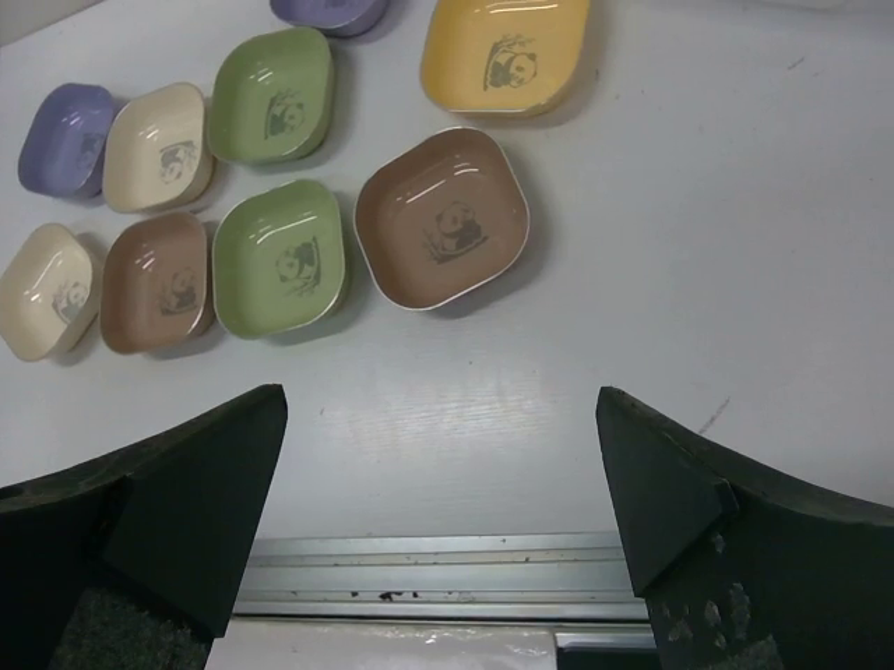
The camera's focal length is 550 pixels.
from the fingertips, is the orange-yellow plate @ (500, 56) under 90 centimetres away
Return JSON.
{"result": true}
